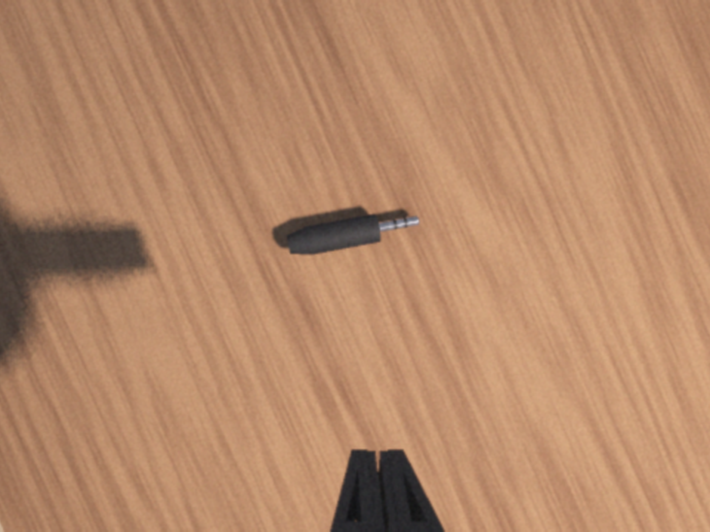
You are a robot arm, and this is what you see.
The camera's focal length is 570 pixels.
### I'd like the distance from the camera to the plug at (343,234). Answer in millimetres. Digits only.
184

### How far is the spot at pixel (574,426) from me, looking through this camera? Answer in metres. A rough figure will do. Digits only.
0.20

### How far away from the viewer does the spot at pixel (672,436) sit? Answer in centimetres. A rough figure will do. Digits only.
21

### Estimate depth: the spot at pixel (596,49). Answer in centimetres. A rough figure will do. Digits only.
20

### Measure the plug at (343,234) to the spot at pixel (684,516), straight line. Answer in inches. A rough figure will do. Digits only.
6

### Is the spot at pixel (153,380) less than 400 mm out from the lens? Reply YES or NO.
YES

